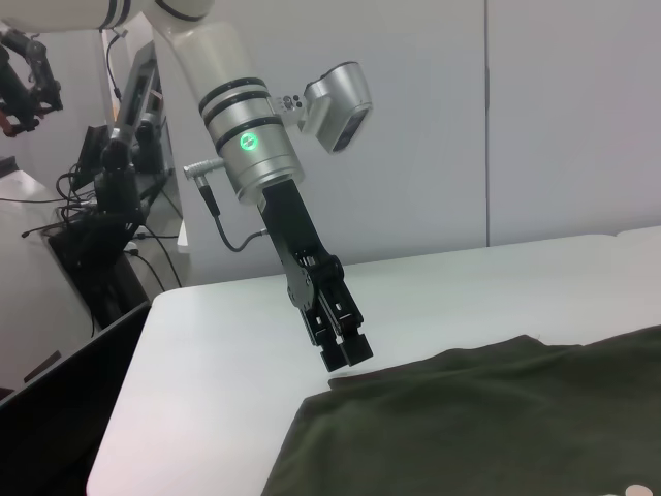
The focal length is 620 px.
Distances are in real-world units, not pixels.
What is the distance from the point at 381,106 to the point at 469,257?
0.220 m

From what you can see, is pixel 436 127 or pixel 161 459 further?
pixel 436 127

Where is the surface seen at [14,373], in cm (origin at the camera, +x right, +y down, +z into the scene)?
(-80.8, 31.0, 159.1)

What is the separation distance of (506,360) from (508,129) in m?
0.398

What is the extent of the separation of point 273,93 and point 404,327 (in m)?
0.339

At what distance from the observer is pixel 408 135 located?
800mm

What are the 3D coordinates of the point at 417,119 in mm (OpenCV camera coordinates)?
(103, -166, 795)

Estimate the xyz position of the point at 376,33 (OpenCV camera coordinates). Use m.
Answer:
(0.048, -0.261, 0.757)

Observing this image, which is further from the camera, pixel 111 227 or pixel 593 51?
pixel 111 227

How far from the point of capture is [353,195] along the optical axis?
2.678 ft

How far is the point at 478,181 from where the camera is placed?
831 millimetres

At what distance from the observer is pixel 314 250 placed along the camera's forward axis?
438 millimetres

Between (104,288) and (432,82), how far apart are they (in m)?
1.115

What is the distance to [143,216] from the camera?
4.705ft

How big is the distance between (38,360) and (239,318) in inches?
45.67

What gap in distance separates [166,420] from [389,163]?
0.453 meters

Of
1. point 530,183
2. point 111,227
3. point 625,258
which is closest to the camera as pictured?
point 625,258

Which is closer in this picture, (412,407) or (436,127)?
(412,407)

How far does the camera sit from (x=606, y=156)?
0.842 meters

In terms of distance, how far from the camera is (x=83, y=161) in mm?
1505

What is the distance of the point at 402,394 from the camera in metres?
0.469

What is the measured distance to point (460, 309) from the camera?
0.637 m

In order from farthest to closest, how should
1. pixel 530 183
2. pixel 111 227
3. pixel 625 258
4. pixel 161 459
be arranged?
pixel 111 227, pixel 530 183, pixel 625 258, pixel 161 459
